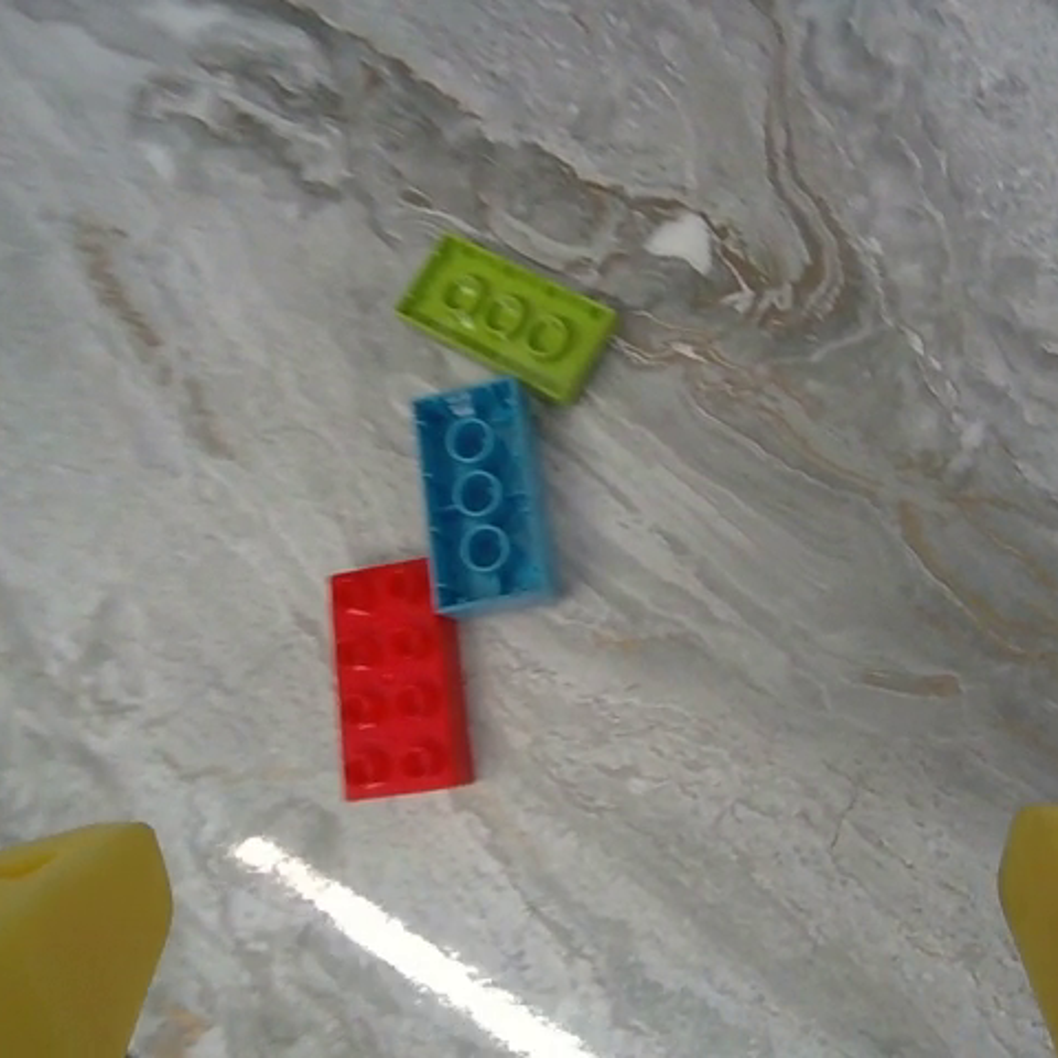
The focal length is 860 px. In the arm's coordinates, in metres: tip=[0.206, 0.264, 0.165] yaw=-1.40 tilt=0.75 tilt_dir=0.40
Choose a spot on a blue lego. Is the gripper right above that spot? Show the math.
Blue lego: at (490, 534)
Spot straight below the gripper: (698, 806)
Offset right in the picture ≈ -0.051 m
Offset up in the picture ≈ 0.075 m
Picture right, in the arm's axes = (cos(yaw), sin(yaw)) = (cos(-1.40), sin(-1.40)) = (0.170, -0.985)
Picture up, in the arm's axes = (-sin(yaw), cos(yaw)) = (0.985, 0.170)
Move = offset right × picture right + offset up × picture up = -0.051 × (0.170, -0.985) + 0.075 × (0.985, 0.170) = (0.065, 0.063) m
New position = tip + move = (0.206, 0.264) + (0.065, 0.063) = (0.271, 0.327) m
Distance to move = √(0.065² + 0.063²) = 0.091 m
Lined up (within 0.02 m)? 0.091 ≥ 0.02, so no
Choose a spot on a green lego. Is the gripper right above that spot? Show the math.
Green lego: at (494, 309)
Spot straight below the gripper: (698, 806)
Offset right in the picture ≈ -0.051 m
Offset up in the picture ≈ 0.149 m
Picture right, in the arm's axes = (cos(yaw), sin(yaw)) = (cos(-1.40), sin(-1.40)) = (0.170, -0.985)
Picture up, in the arm's axes = (-sin(yaw), cos(yaw)) = (0.985, 0.170)
Move = offset right × picture right + offset up × picture up = -0.051 × (0.170, -0.985) + 0.149 × (0.985, 0.170) = (0.138, 0.076) m
New position = tip + move = (0.206, 0.264) + (0.138, 0.076) = (0.344, 0.340) m
Distance to move = √(0.138² + 0.076²) = 0.158 m
Lined up (within 0.02 m)? 0.158 ≥ 0.02, so no
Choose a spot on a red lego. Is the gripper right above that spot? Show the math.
Red lego: at (397, 651)
Spot straight below the gripper: (698, 806)
Offset right in the picture ≈ -0.077 m
Offset up in the picture ≈ 0.043 m
Picture right, in the arm's axes = (cos(yaw), sin(yaw)) = (cos(-1.40), sin(-1.40)) = (0.170, -0.985)
Picture up, in the arm's axes = (-sin(yaw), cos(yaw)) = (0.985, 0.170)
Move = offset right × picture right + offset up × picture up = -0.077 × (0.170, -0.985) + 0.043 × (0.985, 0.170) = (0.029, 0.083) m
New position = tip + move = (0.206, 0.264) + (0.029, 0.083) = (0.235, 0.347) m
Distance to move = √(0.029² + 0.083²) = 0.088 m
Lined up (within 0.02 m)? 0.088 ≥ 0.02, so no
